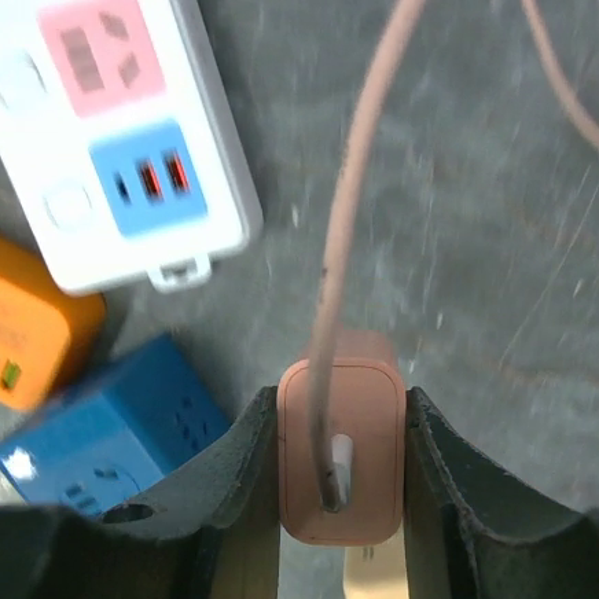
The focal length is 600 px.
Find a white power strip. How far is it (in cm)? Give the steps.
Pixel: (94, 78)
Endpoints: (3, 161), (223, 92)
Size in the image = sqrt((223 - 3)^2 + (161 - 92)^2) = 231 px
Real size ≈ 8.1 cm
Distance = focal length * real size / size in the image = 600 * 8.1 / 231 = 21.0 cm
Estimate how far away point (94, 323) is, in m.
0.245
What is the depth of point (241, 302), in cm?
25.1
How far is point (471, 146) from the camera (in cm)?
22.7
